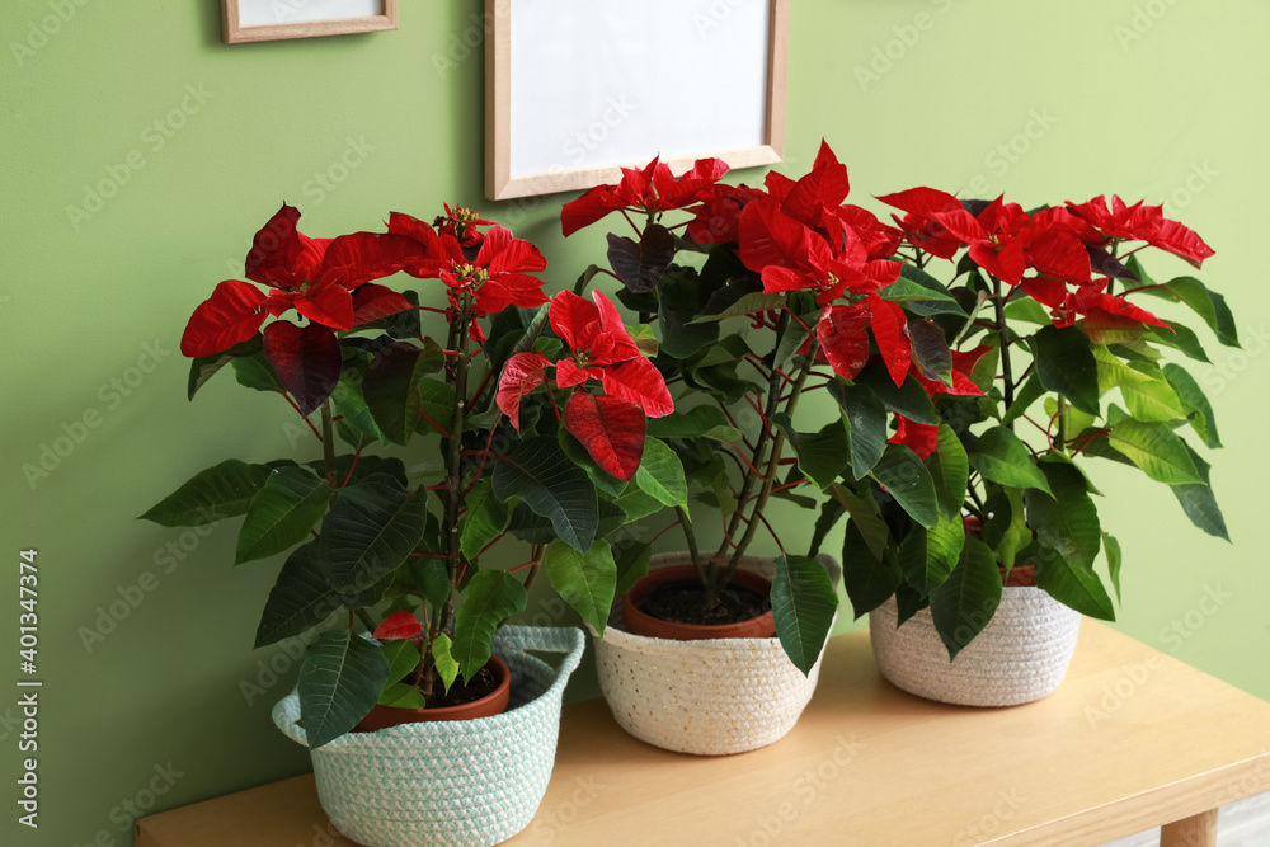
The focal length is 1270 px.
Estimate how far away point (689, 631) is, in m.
1.253
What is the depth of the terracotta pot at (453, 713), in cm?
109.2
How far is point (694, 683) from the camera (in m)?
1.252
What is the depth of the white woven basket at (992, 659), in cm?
138.0
